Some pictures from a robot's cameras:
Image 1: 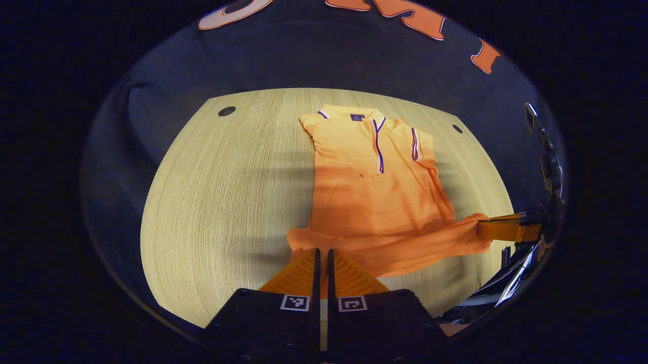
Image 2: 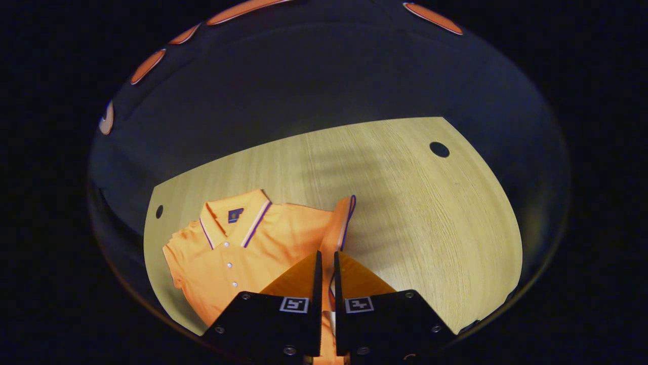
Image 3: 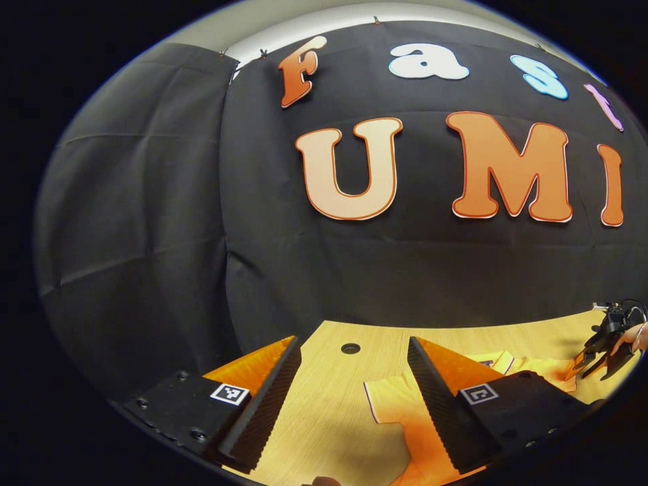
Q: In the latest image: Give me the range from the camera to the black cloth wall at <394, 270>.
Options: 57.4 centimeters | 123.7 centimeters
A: 57.4 centimeters
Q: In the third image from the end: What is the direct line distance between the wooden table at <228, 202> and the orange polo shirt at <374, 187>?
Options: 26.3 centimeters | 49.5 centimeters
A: 26.3 centimeters
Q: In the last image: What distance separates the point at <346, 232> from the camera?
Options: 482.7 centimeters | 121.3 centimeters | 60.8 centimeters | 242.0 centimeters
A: 60.8 centimeters
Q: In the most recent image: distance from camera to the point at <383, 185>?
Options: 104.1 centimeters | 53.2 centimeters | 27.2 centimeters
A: 53.2 centimeters
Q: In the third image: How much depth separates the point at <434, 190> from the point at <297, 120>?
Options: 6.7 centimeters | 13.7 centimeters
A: 13.7 centimeters
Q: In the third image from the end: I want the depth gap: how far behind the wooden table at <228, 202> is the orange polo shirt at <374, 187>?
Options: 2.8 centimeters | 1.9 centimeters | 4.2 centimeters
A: 4.2 centimeters
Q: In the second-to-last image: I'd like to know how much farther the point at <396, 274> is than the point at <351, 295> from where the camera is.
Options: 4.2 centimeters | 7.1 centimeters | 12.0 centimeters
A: 12.0 centimeters
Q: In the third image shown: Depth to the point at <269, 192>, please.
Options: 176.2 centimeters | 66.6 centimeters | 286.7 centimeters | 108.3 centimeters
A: 66.6 centimeters
